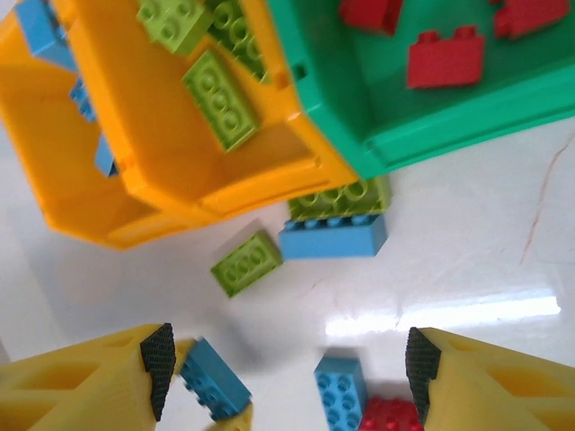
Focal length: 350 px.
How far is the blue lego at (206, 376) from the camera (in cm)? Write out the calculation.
True size ≈ 6.0 cm
Edge pixels: (188, 354), (238, 414)
Apparent size = sqrt((238 - 188)^2 + (414 - 354)^2) = 78 px
Depth = focal length * true size / apparent size = 350 * 6.0 / 78 = 26.9 cm
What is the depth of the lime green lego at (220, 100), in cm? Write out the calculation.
True size ≈ 6.5 cm
Edge pixels: (197, 61), (244, 139)
Apparent size = sqrt((244 - 197)^2 + (139 - 61)^2) = 91 px
Depth = focal length * true size / apparent size = 350 * 6.5 / 91 = 25.0 cm
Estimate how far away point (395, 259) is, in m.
0.234
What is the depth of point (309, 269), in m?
0.269
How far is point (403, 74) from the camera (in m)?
0.198
